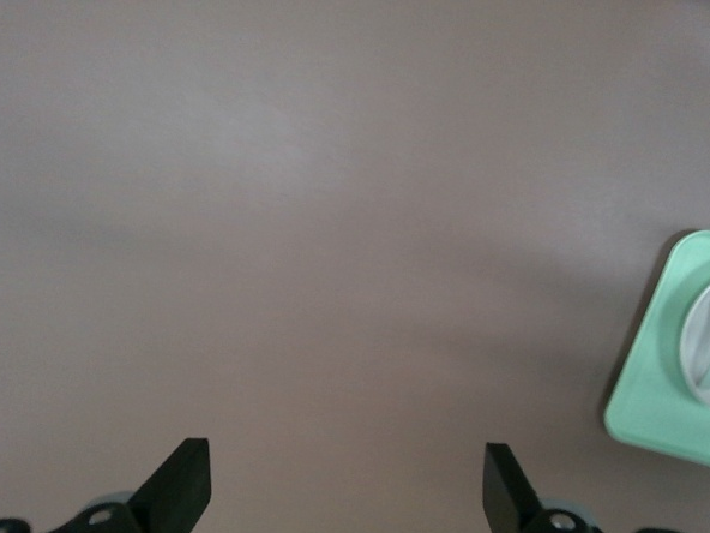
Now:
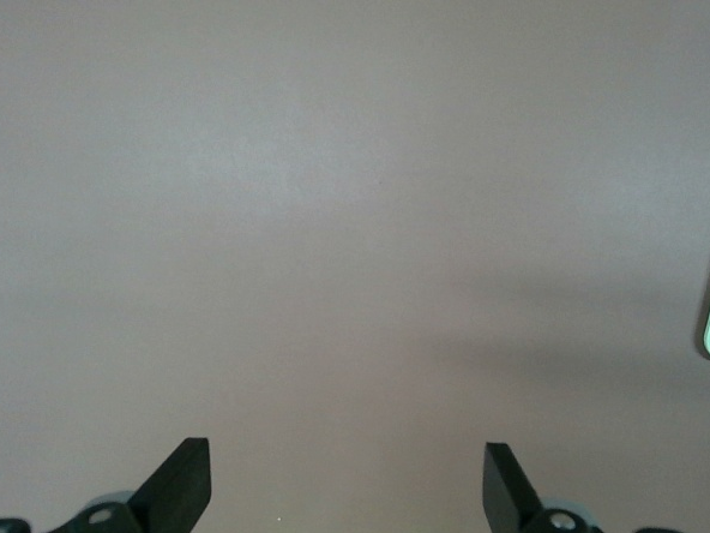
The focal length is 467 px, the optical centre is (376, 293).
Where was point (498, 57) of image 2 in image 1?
[430, 72]
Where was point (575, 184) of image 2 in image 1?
[496, 227]
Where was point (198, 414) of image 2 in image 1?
[60, 415]
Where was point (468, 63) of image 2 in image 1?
[396, 73]
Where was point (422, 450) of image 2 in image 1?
[299, 484]
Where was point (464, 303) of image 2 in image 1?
[361, 337]
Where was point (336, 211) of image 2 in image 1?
[231, 217]
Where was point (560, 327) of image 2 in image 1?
[460, 376]
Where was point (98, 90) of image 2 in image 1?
out of view
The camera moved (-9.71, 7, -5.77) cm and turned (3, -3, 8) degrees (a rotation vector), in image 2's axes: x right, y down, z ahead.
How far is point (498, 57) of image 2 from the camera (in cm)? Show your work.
Same point in image 1: (430, 72)
Lens distortion: small
With the camera's turn undone = (430, 72) rotated by (-3, 3, -8) degrees = (424, 93)
Shift in x = 424 - 498 = -74 px
Pixels from centre = 424 - 376 = 48 px
Depth = (focal length * move right - pixels from centre * move ahead) / shift = (467 * (-9.71) - 48 * (-5.77)) / (-74) = (-4534.57 - (-276.96)) / (-74) = -4257.61 / (-74) = 57.5 cm
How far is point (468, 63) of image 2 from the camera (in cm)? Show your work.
Same point in image 1: (396, 73)
Lens distortion: small
With the camera's turn undone = (396, 73) rotated by (-3, 3, -8) degrees = (391, 99)
Shift in x = 391 - 468 = -77 px
Pixels from centre = 391 - 376 = 15 px
Depth = (focal length * move right - pixels from centre * move ahead) / shift = (467 * (-9.71) - 15 * (-5.77)) / (-77) = (-4534.57 - (-86.55)) / (-77) = -4448.02 / (-77) = 57.8 cm
